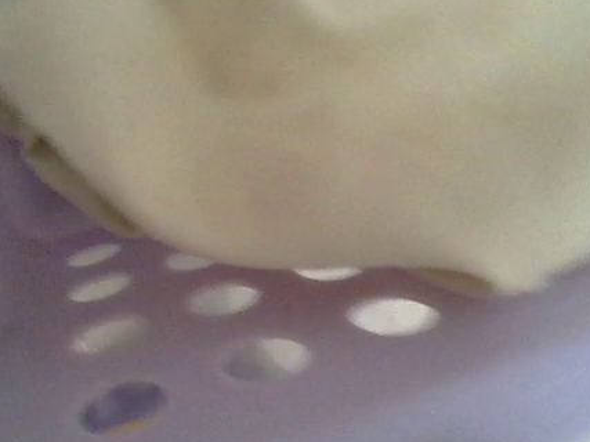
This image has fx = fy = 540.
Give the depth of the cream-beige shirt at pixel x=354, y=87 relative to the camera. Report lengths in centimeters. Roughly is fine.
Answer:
~11 centimeters
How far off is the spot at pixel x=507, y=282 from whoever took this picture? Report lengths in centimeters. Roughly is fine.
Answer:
~12 centimeters
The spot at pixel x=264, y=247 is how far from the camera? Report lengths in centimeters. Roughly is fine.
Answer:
~11 centimeters
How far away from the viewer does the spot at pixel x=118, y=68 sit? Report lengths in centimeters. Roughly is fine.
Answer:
~10 centimeters
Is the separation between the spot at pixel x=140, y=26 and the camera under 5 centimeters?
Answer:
no
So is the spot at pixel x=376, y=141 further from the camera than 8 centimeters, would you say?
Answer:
yes
